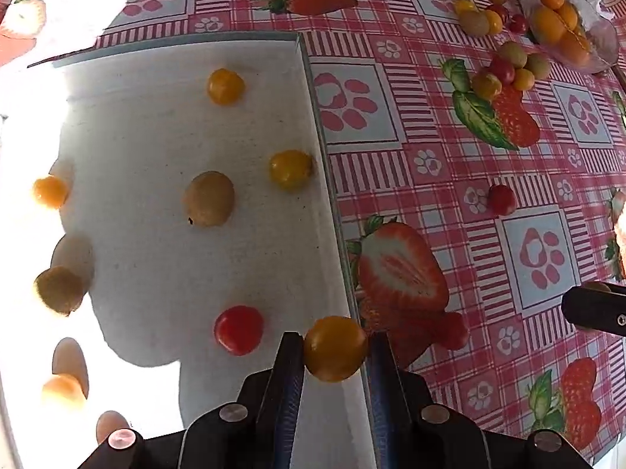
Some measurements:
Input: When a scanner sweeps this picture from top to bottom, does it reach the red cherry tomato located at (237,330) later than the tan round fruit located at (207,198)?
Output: Yes.
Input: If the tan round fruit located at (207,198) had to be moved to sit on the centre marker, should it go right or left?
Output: Right.
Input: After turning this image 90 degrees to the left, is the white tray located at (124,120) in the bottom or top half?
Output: Bottom.
